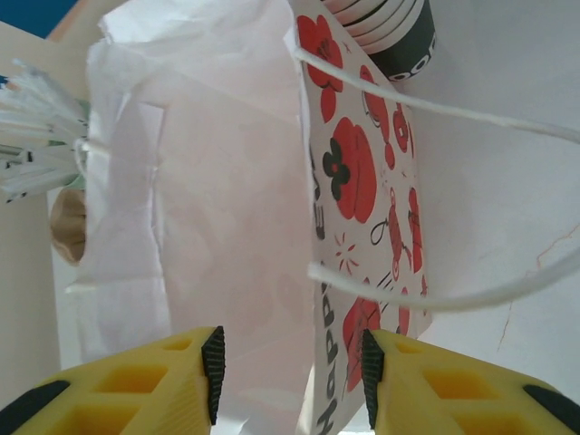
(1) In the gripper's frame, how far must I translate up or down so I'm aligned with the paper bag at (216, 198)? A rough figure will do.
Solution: 4 cm down
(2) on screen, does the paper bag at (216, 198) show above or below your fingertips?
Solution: above
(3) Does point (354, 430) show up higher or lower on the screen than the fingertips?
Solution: lower
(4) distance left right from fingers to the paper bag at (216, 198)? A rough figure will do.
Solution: 6 cm to the left
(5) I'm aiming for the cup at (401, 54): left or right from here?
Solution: right
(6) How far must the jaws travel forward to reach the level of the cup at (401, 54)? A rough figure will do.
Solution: 26 cm
